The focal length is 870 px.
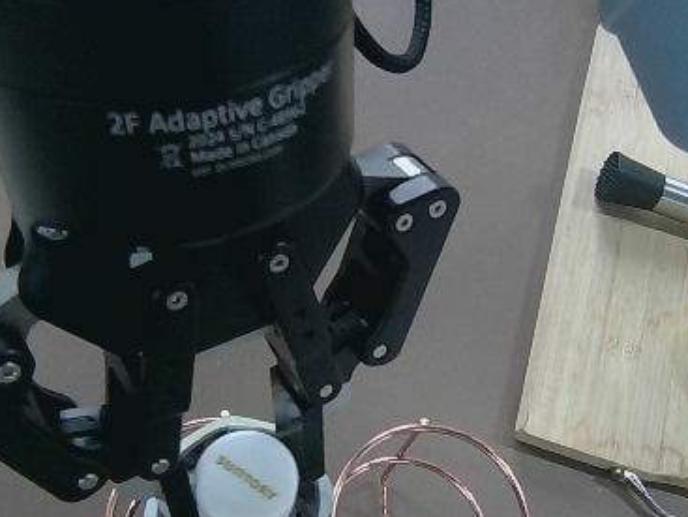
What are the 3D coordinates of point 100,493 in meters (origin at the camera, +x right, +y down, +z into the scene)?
(-0.125, 0.121, 0.447)

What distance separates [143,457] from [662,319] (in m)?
0.39

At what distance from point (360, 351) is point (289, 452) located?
54 millimetres

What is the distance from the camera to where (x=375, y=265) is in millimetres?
254

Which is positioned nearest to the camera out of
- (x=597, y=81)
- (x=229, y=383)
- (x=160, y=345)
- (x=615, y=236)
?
(x=160, y=345)

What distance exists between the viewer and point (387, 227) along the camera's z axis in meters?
0.24

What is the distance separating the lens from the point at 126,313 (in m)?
0.20

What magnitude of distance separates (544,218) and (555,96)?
0.10 meters

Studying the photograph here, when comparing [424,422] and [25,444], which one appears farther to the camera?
[424,422]

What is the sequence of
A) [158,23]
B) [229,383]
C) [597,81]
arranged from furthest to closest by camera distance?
[597,81], [229,383], [158,23]

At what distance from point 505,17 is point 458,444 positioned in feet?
1.05

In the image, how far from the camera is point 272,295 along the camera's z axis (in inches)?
8.26

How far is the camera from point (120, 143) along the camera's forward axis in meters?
0.17

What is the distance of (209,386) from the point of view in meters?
0.48

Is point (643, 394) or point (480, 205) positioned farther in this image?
point (480, 205)

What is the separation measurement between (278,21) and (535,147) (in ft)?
1.49

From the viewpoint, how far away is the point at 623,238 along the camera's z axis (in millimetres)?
560

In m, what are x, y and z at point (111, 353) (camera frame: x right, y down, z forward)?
(-0.057, 0.023, 0.214)

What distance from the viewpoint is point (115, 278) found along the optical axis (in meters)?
0.19

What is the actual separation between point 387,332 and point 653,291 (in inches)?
13.26

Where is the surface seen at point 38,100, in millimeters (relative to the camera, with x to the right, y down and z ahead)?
(-57, -29, 168)

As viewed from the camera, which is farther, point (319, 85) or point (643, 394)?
point (643, 394)

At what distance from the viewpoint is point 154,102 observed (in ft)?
0.55
